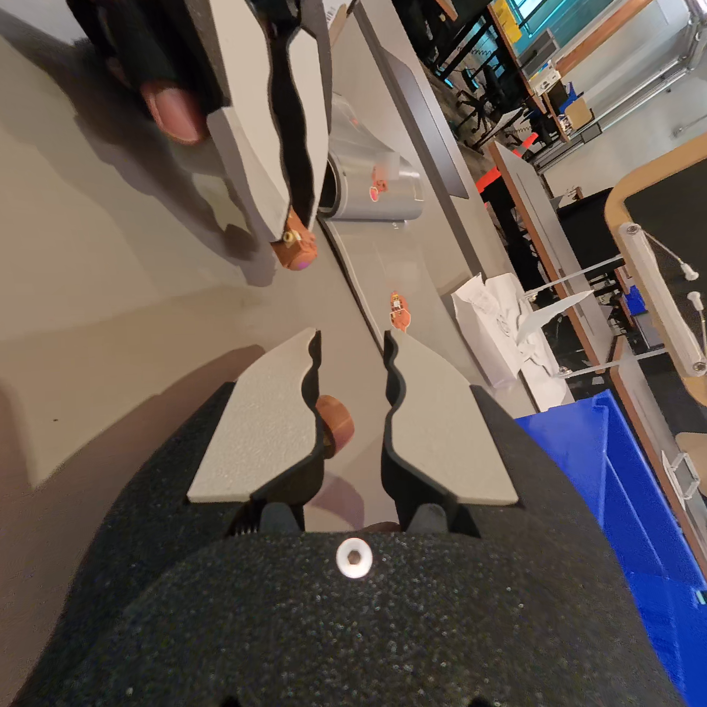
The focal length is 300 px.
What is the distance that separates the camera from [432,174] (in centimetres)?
43.5

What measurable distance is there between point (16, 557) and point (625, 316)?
14.077 feet

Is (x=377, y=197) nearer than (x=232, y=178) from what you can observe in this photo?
No

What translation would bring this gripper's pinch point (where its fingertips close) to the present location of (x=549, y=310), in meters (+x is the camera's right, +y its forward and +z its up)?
(0.257, 0.245, 0.047)

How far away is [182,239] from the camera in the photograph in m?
0.167

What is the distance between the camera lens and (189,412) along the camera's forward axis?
5.62 inches

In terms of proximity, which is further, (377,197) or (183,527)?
(377,197)

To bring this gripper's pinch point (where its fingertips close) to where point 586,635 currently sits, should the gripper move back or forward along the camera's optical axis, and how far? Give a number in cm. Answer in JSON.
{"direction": "back", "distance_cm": 10.2}

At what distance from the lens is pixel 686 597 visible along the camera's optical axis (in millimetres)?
273

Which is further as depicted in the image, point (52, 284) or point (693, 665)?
point (693, 665)

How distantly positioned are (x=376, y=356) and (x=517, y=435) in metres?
0.164

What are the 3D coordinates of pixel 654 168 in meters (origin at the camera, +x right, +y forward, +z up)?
(0.389, 0.384, 0.240)

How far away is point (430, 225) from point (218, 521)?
394 millimetres

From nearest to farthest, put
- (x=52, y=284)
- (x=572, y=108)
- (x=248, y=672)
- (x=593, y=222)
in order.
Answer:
(x=248, y=672) < (x=52, y=284) < (x=593, y=222) < (x=572, y=108)

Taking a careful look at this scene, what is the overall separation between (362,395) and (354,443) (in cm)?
3.5

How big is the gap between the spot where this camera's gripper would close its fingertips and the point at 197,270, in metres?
0.098

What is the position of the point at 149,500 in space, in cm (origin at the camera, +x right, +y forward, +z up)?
(-4.2, 6.1, -3.0)

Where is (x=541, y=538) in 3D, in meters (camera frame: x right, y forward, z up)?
(0.036, 0.056, -0.035)

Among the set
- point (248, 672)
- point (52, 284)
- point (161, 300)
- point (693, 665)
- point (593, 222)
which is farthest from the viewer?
point (593, 222)

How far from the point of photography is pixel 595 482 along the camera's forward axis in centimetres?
18.3

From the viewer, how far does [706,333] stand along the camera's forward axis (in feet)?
1.216

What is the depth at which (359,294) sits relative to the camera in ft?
0.794

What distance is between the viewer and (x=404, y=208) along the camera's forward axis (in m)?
0.287

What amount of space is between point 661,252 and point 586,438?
0.339m

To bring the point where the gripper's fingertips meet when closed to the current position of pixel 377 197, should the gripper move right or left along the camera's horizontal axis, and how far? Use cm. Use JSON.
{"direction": "right", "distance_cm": 2.1}

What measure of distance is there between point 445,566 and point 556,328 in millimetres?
1736

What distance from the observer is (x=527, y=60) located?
2.946m
